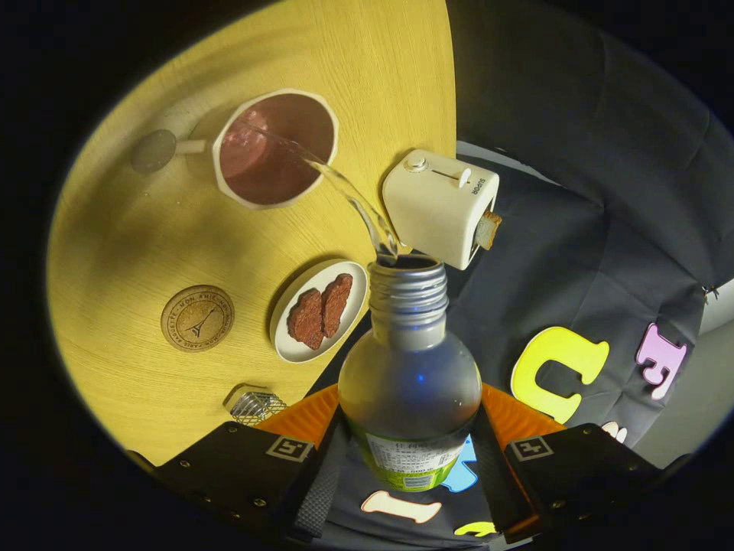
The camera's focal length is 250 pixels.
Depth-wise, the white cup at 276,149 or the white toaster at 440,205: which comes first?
the white cup
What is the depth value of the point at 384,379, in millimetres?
89 millimetres
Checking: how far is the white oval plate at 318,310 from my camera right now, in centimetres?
41.0 centimetres
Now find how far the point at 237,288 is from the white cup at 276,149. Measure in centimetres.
18.3 centimetres
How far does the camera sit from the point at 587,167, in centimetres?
52.6 centimetres
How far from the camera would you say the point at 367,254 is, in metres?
0.495 metres
